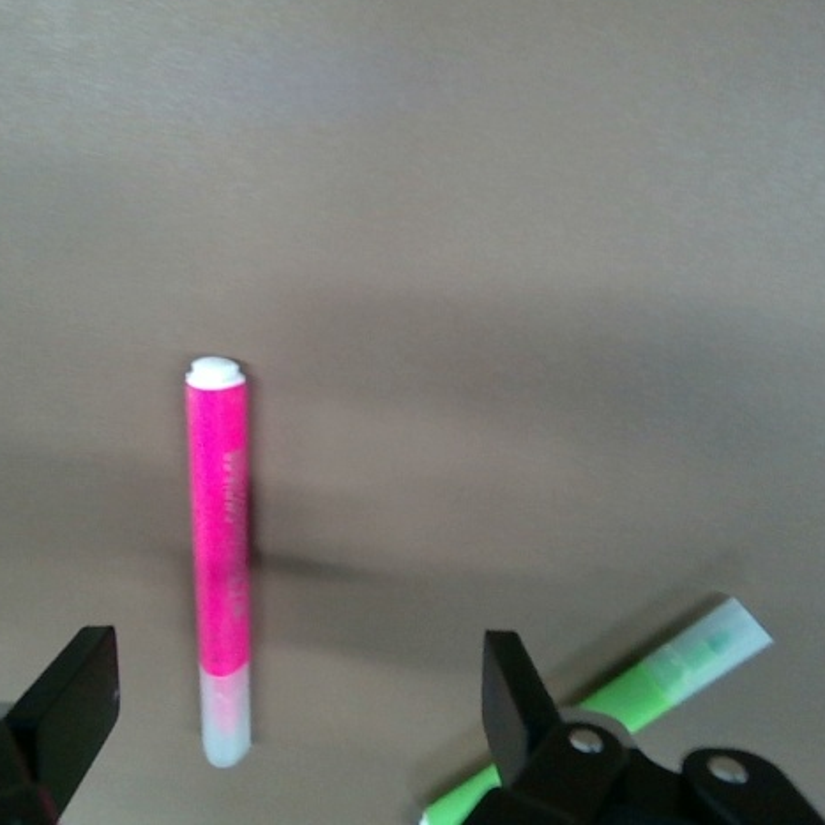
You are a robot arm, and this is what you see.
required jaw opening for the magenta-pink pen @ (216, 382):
1.5 centimetres.
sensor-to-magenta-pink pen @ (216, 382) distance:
17.9 centimetres.
